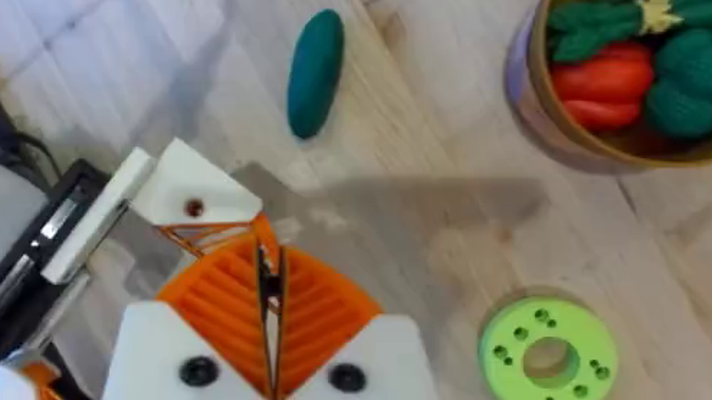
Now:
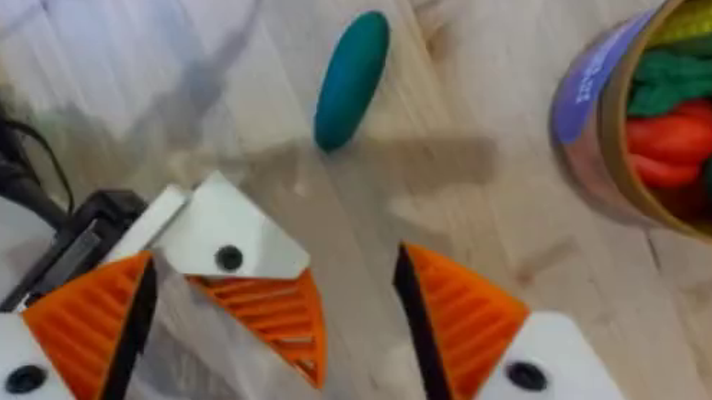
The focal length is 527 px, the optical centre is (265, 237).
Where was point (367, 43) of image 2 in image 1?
[324, 35]
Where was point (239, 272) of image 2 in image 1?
[202, 219]
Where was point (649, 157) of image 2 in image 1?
[588, 100]
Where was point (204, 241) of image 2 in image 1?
[172, 195]
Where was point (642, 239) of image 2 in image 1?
[614, 186]
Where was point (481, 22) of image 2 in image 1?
[427, 5]
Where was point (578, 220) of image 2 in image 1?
[548, 175]
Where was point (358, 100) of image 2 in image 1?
[321, 87]
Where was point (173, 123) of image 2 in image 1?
[164, 131]
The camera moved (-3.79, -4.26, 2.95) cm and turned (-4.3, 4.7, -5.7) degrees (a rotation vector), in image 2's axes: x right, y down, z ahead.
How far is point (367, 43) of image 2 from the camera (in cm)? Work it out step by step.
In image 1: (324, 35)
Lens distortion: small
Without the rotation = (324, 35) rotated by (4.3, -4.7, 5.7) degrees = (304, -5)
Parallax in x = 304 - 367 = -63 px
Pixels from centre = 304 - 265 = 39 px
Depth = (focal length · move right - pixels from centre · move ahead) / parallax = (527 · (-3.79) - 39 · 2.95) / (-63) = (-1997.33 - 115.05) / (-63) = -2112.38 / (-63) = 33.5 cm
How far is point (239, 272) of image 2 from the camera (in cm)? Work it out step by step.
In image 1: (202, 219)
Lens distortion: small
Without the rotation = (202, 219) rotated by (4.3, -4.7, 5.7) degrees = (161, 170)
Parallax in y = 170 - 272 = -102 px
Pixels from centre = 170 - 237 = -67 px
Depth = (focal length · move down - pixels from centre · move ahead) / parallax = (527 · (-4.26) - (-67) · 2.95) / (-102) = (-2245.02 - (-197.65)) / (-102) = -2047.37 / (-102) = 20.1 cm
